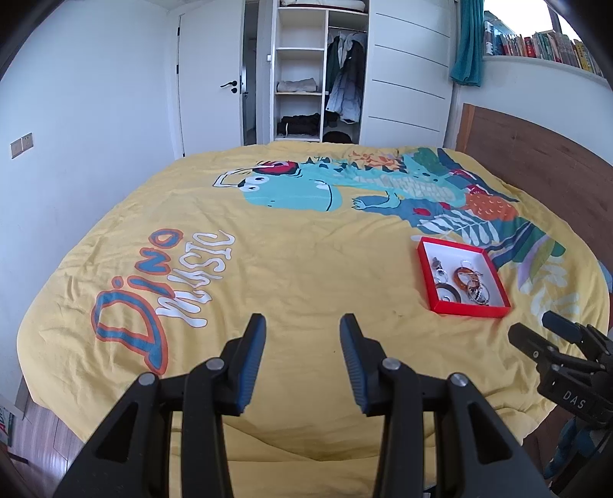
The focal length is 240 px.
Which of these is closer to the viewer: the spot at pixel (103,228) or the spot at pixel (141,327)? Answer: the spot at pixel (141,327)
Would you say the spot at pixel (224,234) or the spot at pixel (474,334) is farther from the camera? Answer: the spot at pixel (224,234)
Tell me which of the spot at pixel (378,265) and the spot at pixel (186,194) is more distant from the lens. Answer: the spot at pixel (186,194)
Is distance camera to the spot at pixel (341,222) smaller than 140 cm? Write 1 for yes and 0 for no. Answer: 1
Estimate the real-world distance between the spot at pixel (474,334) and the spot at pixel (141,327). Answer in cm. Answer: ~60.2 cm
